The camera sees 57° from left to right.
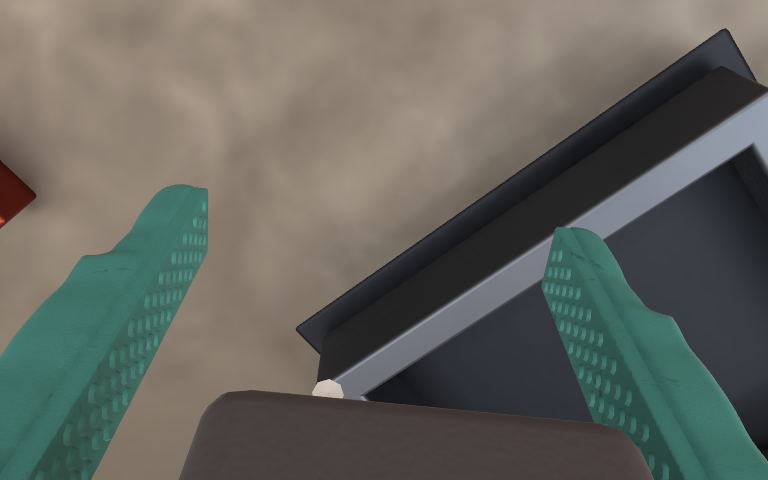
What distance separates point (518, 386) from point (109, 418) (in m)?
0.257

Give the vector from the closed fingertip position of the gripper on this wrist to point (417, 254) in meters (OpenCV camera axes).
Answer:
(0.016, 0.007, 0.140)

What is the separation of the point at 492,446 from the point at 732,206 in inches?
11.40

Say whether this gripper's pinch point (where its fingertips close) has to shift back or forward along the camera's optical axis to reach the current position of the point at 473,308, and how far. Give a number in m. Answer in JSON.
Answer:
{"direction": "forward", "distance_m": 0.101}

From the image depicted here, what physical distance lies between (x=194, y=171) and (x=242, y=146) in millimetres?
23

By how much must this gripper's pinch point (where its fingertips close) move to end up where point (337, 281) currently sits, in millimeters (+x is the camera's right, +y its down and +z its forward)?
(-20, 19, 147)

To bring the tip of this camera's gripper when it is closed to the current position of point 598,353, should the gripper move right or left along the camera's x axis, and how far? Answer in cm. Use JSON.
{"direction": "right", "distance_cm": 4.0}

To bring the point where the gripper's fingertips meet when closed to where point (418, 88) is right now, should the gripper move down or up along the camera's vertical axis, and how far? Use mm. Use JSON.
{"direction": "up", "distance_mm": 59}

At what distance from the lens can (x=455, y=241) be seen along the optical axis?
0.306m

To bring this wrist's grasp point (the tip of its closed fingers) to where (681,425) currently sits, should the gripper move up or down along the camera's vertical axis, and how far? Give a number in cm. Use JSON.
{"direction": "down", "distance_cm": 2.7}

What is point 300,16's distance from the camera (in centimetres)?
26.7

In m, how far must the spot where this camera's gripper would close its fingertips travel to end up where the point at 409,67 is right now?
0.126

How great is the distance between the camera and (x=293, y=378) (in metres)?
0.338

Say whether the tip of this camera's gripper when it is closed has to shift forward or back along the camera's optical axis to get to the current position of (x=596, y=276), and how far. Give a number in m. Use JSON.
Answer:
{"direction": "back", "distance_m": 0.024}

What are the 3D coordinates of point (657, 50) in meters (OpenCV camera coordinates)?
(0.105, -0.073, 0.272)

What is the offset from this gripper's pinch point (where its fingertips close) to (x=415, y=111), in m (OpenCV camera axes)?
(0.014, -0.051, 0.114)

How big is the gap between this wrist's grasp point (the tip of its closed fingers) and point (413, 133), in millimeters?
126

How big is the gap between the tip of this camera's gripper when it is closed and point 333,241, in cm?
14.0

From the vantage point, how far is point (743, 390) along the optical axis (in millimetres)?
340

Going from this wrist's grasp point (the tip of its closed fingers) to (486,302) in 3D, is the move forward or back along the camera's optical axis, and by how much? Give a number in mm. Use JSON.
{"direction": "forward", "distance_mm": 100}
